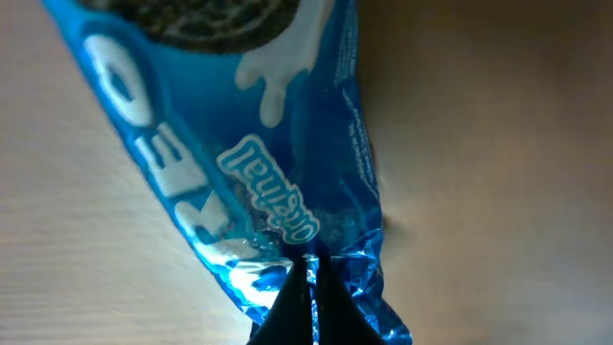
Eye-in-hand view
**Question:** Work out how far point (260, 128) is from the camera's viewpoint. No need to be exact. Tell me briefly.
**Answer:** 8 cm.

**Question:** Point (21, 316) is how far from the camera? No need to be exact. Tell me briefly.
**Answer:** Depth: 13 cm.

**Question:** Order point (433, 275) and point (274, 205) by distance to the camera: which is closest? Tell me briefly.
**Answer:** Going with point (274, 205).

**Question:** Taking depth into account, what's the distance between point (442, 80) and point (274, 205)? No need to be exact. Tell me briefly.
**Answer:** approx 6 cm

